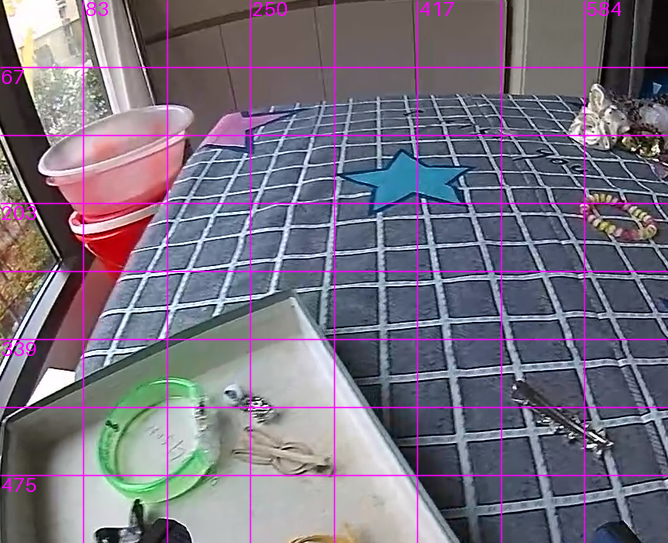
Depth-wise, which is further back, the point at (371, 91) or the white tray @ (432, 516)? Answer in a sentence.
Of the pair the point at (371, 91) and the white tray @ (432, 516), the one farther out is the point at (371, 91).

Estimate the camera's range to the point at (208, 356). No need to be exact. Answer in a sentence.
Along the camera's viewing axis, the point at (208, 356) is 0.29 m out.

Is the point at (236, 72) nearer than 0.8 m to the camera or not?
no

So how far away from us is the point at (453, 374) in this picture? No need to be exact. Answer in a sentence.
The point at (453, 374) has a depth from the camera of 0.27 m.

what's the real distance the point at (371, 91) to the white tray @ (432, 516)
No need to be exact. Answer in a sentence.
The estimated distance from the white tray @ (432, 516) to the point at (371, 91) is 1.49 m.

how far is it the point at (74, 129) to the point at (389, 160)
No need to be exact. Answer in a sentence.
The Euclidean distance from the point at (74, 129) to the point at (389, 160) measures 1.20 m.

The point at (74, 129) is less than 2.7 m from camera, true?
yes

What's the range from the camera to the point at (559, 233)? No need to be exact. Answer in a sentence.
The camera is separated from the point at (559, 233) by 0.37 m.

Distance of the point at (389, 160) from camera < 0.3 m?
no

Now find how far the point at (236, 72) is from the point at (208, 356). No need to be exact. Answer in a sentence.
The vector from the point at (208, 356) to the point at (236, 72) has a length of 1.37 m.

